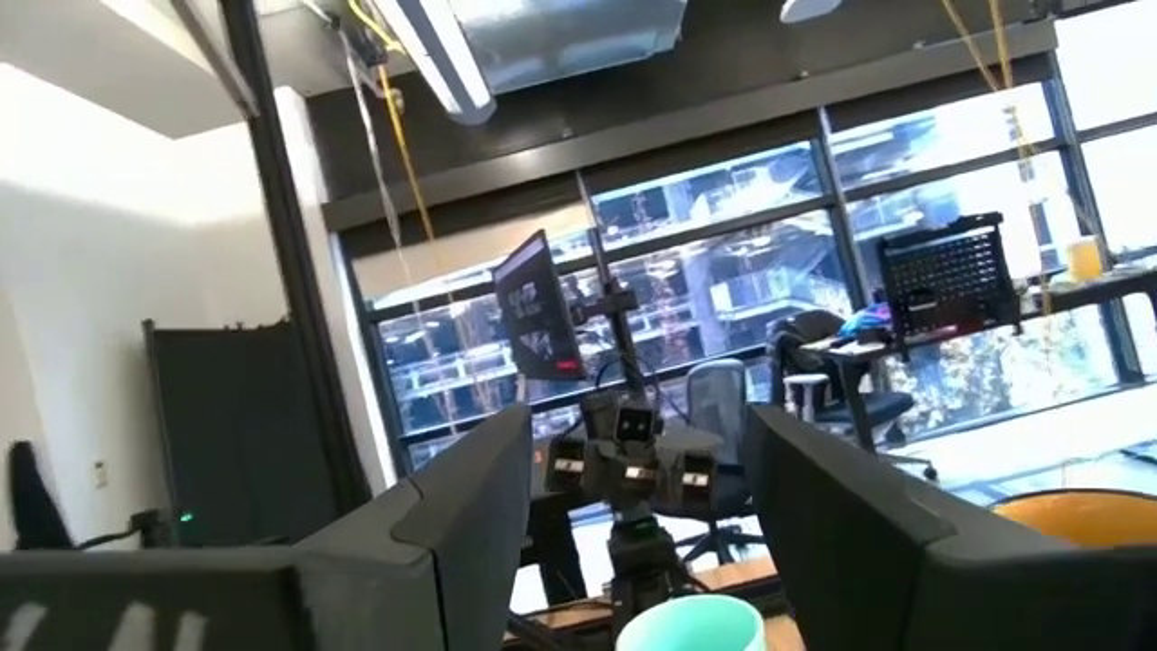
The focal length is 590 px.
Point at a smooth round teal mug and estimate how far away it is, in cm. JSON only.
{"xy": [696, 622], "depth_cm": 37.5}
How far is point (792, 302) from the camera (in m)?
3.603
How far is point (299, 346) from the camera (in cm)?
77.6
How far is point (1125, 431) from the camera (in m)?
3.064
